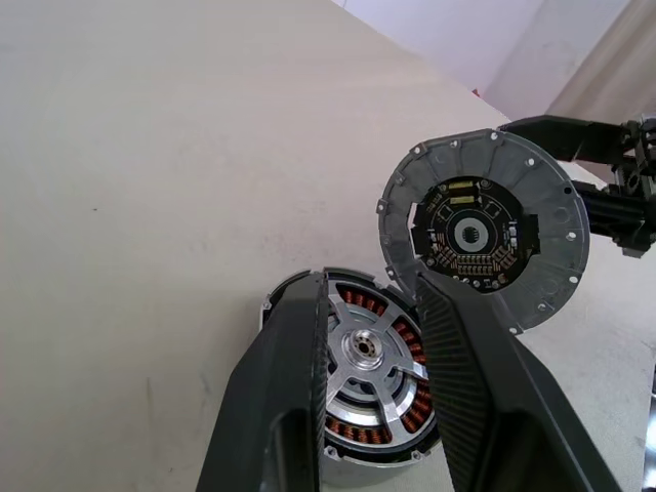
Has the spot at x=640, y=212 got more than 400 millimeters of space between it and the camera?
no
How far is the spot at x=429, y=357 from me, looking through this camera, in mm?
88 millimeters
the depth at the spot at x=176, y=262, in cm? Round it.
20 centimeters
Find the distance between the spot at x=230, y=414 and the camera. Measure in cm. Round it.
6 centimeters
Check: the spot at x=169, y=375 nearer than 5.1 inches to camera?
no
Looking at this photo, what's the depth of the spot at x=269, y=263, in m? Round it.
0.23 meters
